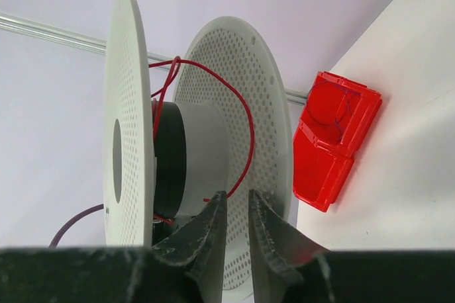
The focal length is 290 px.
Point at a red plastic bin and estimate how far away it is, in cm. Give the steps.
Position in the image: (342, 106)
Endpoints: (299, 198), (352, 81)
Size in the image = sqrt((352 - 299)^2 + (198 - 81)^2) = 128 px
True size: about 26.2 cm
Depth = focal length * true size / size in the image = 290 * 26.2 / 128 = 59.4 cm
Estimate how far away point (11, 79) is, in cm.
75.0
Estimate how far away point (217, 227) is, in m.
0.096
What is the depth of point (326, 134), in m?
0.625
